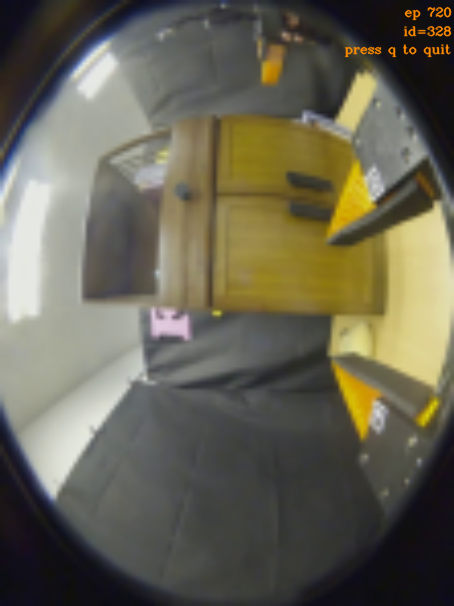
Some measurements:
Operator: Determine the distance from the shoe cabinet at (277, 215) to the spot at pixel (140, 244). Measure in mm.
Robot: 778 mm.
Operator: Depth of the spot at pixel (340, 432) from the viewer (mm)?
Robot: 753 mm.
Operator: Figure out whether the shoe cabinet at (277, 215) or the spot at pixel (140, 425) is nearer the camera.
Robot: The shoe cabinet at (277, 215).
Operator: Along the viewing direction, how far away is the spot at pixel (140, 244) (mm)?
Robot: 891 mm.
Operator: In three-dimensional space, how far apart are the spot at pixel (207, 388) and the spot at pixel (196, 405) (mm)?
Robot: 158 mm.
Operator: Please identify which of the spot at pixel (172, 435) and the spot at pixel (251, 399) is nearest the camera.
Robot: The spot at pixel (172, 435).
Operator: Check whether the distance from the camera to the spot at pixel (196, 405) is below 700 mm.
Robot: No.
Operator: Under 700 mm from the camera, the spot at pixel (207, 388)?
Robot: No.
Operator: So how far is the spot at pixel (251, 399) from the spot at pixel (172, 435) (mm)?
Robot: 591 mm.
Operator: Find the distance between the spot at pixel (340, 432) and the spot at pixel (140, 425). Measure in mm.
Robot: 1363 mm.
